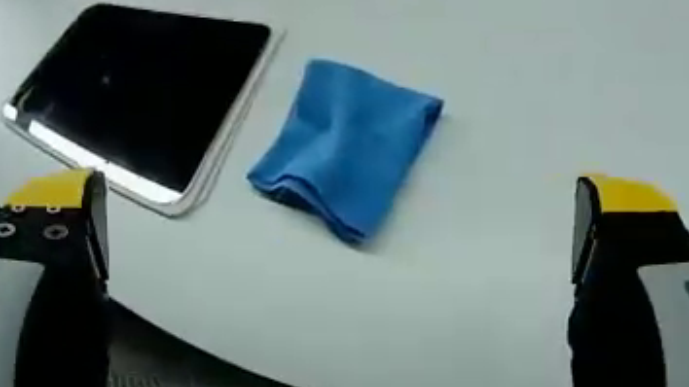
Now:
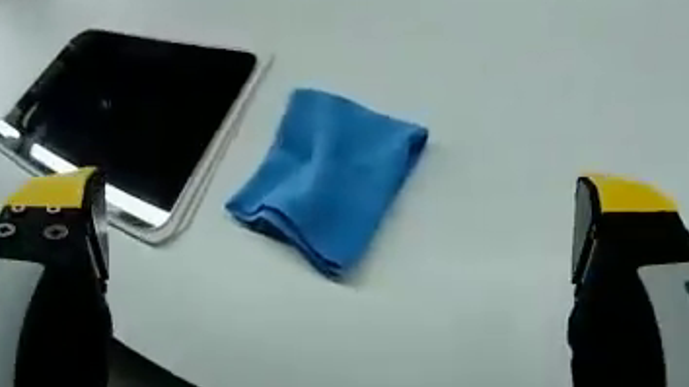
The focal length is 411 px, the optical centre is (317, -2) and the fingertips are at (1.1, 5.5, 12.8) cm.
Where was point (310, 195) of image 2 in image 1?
[331, 163]
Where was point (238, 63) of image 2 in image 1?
[252, 35]
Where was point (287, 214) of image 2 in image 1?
[310, 182]
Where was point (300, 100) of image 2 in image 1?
[316, 71]
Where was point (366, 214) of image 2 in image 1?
[384, 183]
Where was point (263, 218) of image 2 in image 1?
[285, 187]
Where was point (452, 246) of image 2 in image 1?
[467, 215]
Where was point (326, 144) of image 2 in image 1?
[344, 114]
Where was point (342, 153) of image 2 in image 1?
[361, 121]
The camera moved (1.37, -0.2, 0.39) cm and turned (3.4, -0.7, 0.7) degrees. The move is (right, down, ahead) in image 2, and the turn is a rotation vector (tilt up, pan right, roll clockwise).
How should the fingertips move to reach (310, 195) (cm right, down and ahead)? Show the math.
In image 1: (331, 163)
Lens distortion: significant, but it mostly cancels in the depth
Without the rotation = (331, 163) rotated by (-3.4, 0.7, -0.7) degrees = (339, 192)
Parallax in x = 339 - 310 = 29 px
Pixels from centre = 339 - 317 = 22 px
Depth = (focal length · move right - pixels from centre · move ahead) / parallax = (411 · 1.37 - 22 · 0.39) / 29 = (563.07 - 8.58) / 29 = 554.49 / 29 = 19.1 cm
Right of the camera ≈ -0.4 cm
Down from the camera ≈ 10.0 cm
From the fingertips = (right, down, depth) - fingertips = (-0.4, 10.0, 19.1) - (1.1, 5.5, 12.8) = (-1.5, 4.5, 6.3) cm
Would the fingertips close on that exact spot? no
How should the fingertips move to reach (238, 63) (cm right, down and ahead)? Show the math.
In image 1: (252, 35)
Lens distortion: small
Without the rotation = (252, 35) rotated by (-3.4, 0.7, -0.7) degrees = (257, 60)
Parallax in x = 257 - 238 = 19 px
Pixels from centre = 257 - 317 = -60 px
Depth = (focal length · move right - pixels from centre · move ahead) / parallax = (411 · 1.37 - (-60) · 0.39) / 19 = (563.07 - (-23.4)) / 19 = 586.47 / 19 = 30.9 cm
Right of the camera ≈ -6.1 cm
Down from the camera ≈ 5.0 cm
From the fingertips = (right, down, depth) - fingertips = (-6.1, 5.0, 30.9) - (1.1, 5.5, 12.8) = (-7.2, -0.5, 18.1) cm
Would the fingertips close on that exact spot? no
